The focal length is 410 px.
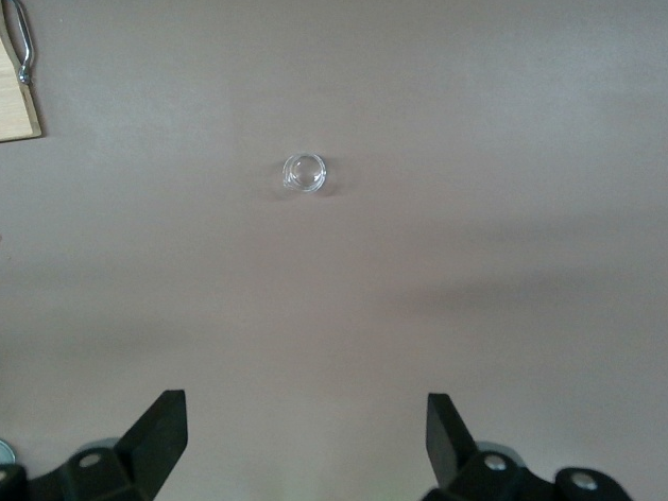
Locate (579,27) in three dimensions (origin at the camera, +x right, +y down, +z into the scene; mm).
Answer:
(296, -270, 491)

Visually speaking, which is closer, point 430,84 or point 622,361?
point 430,84

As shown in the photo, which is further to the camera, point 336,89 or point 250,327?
point 250,327

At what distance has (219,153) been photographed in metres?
0.521

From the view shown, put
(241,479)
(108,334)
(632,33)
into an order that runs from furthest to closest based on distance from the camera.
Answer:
1. (241,479)
2. (108,334)
3. (632,33)

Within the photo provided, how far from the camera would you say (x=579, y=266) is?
55.8cm

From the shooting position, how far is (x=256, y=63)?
498 mm

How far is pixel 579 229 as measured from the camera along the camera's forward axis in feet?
1.793

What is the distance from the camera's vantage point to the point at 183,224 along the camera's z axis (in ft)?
1.776

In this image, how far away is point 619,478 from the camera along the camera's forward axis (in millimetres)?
636

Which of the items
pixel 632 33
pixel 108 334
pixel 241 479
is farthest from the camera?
pixel 241 479

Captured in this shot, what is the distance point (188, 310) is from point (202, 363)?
0.082 metres

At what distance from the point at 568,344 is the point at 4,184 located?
79.5 centimetres

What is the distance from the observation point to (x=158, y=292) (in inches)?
22.14

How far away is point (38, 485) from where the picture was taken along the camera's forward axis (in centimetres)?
10.3

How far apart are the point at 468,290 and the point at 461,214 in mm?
106

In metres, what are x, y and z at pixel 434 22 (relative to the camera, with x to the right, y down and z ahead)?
(0.121, -0.273, 0.489)

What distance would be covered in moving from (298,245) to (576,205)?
37.1 cm

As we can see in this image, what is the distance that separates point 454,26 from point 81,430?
760 millimetres

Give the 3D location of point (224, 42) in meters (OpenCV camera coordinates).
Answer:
(-0.131, -0.249, 0.492)

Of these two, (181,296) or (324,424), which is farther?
(324,424)

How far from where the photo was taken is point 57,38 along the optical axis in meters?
0.490

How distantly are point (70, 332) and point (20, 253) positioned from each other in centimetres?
12.6
